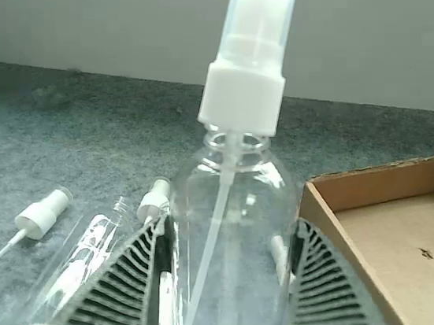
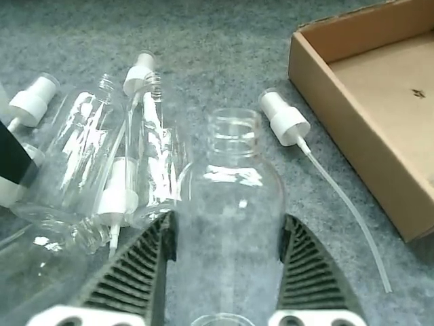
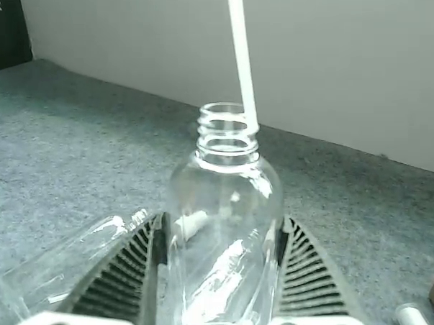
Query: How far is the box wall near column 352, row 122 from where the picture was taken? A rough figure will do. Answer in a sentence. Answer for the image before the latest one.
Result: I'd say 0.19 meters.
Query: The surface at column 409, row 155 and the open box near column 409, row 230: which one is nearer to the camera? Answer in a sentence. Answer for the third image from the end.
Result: The closer one is the open box near column 409, row 230.
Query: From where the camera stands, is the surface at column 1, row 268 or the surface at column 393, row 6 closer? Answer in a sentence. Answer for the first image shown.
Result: The closer one is the surface at column 1, row 268.
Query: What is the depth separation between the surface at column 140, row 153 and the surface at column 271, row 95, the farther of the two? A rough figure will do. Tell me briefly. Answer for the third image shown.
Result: Roughly 0.07 meters farther from the camera.
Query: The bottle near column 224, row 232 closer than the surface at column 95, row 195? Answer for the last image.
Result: yes
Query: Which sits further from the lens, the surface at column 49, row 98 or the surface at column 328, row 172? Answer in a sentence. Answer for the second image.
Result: That would be the surface at column 49, row 98.
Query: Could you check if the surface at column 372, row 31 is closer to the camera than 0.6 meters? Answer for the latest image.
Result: yes
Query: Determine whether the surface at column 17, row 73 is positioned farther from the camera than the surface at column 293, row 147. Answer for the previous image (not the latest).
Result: yes
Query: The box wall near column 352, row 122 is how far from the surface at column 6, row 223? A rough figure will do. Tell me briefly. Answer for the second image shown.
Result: Roughly 0.23 meters in a straight line.
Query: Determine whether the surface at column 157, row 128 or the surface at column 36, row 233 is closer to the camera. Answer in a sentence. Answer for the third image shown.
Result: The surface at column 36, row 233 is nearer.
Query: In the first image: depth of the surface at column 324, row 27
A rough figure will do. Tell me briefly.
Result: Roughly 0.41 meters.
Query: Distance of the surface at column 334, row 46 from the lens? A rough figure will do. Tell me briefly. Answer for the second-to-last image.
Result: 0.24 meters or so.
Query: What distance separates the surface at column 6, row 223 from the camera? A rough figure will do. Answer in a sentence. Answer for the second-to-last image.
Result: It's about 0.20 meters away.
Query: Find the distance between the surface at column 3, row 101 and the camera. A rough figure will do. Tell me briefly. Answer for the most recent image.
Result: Somewhere near 0.51 meters.
